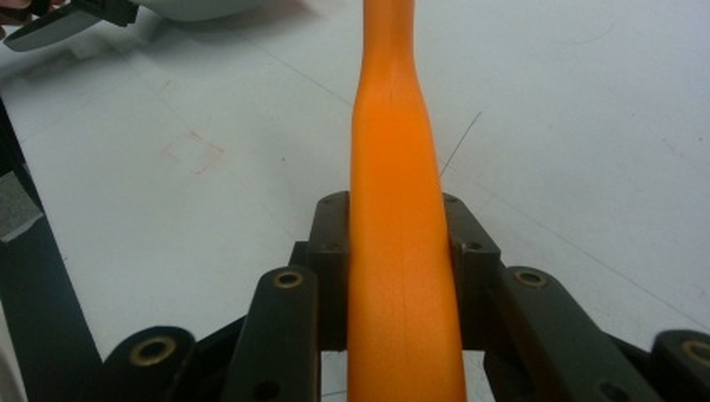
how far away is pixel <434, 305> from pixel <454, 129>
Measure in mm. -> 171
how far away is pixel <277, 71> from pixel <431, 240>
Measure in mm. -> 249
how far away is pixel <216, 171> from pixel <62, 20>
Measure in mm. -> 225
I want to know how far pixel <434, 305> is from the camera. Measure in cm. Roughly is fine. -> 7
